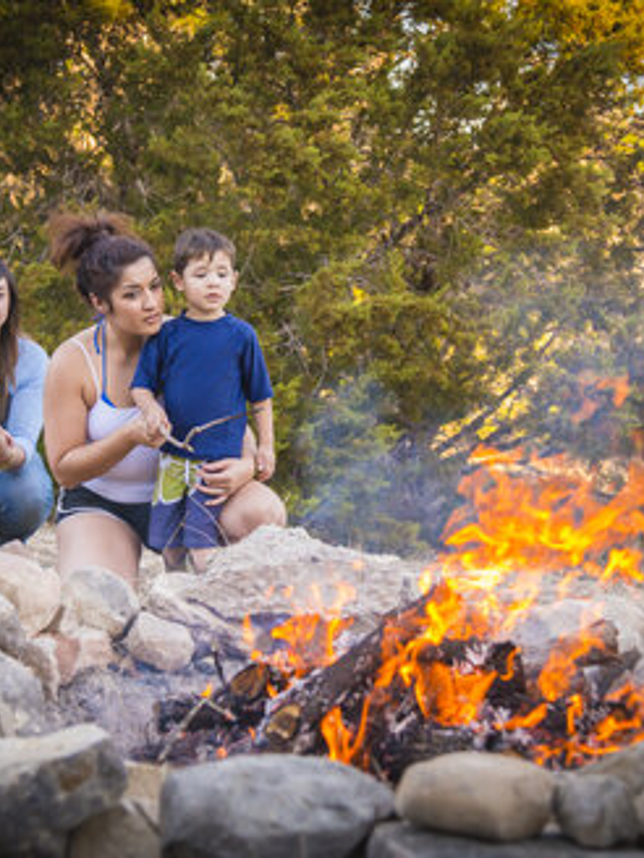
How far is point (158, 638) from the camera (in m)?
2.87
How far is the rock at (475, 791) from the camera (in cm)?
179.0
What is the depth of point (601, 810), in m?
1.79
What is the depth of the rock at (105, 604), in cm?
305.3
